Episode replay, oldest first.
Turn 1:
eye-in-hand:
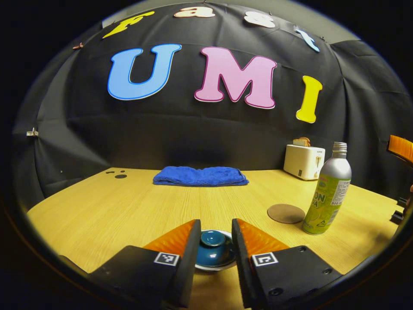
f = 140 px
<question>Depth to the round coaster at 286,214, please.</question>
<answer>231mm</answer>
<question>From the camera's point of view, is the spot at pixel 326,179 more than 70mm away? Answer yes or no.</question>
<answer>Yes</answer>
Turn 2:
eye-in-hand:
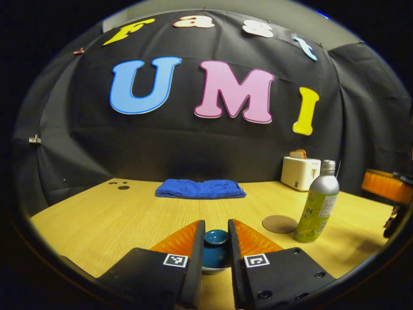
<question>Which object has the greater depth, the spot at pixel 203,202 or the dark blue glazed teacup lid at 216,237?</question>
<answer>The spot at pixel 203,202</answer>
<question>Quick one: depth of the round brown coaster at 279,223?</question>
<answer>249mm</answer>
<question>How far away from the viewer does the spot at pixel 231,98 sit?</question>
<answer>540mm</answer>
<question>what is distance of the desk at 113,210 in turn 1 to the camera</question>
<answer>227mm</answer>
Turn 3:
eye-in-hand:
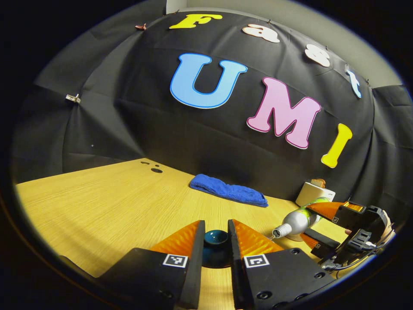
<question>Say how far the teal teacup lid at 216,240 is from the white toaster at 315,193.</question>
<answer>661mm</answer>
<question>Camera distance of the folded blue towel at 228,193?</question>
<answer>490mm</answer>
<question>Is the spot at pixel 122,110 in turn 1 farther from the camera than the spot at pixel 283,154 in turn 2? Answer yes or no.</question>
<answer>No</answer>
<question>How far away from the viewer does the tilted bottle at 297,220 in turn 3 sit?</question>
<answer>161mm</answer>
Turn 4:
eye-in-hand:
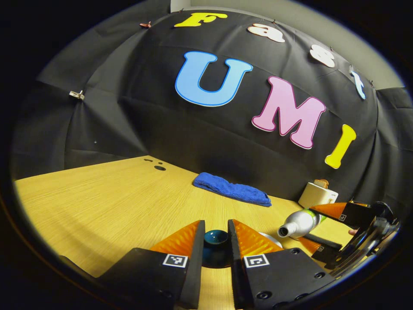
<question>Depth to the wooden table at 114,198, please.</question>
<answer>227mm</answer>
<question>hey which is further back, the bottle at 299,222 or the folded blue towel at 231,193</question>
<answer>The folded blue towel</answer>
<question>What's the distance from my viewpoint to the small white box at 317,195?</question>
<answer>478mm</answer>
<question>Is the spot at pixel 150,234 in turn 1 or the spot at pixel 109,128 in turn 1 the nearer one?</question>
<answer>The spot at pixel 150,234 in turn 1</answer>
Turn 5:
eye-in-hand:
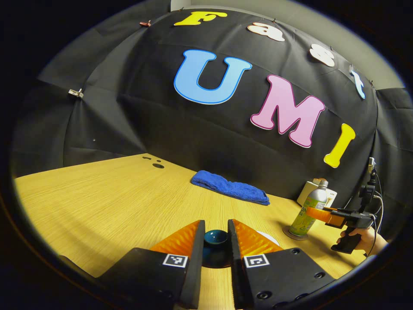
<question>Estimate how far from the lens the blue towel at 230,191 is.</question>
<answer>489mm</answer>
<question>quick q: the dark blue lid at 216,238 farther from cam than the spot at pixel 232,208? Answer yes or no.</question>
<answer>No</answer>
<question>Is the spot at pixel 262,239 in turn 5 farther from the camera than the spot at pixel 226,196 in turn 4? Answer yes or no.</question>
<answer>No</answer>
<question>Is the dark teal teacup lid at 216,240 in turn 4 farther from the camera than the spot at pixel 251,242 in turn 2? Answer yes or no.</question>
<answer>Yes</answer>
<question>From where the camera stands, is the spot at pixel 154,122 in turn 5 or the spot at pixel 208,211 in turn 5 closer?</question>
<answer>The spot at pixel 208,211 in turn 5</answer>
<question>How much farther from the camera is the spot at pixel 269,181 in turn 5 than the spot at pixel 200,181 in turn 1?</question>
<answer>188mm</answer>
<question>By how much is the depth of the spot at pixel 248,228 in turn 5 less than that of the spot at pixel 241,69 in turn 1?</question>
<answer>368mm</answer>
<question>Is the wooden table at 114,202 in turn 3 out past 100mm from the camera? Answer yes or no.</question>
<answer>Yes</answer>
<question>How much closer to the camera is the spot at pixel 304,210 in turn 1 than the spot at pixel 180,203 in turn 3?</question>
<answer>116mm</answer>
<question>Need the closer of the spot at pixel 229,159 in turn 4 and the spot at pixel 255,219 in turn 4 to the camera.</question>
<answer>The spot at pixel 255,219 in turn 4</answer>
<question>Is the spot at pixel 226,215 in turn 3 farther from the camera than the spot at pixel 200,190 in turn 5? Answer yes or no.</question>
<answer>No</answer>
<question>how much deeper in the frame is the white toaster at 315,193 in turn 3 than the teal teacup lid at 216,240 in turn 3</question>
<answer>386mm</answer>
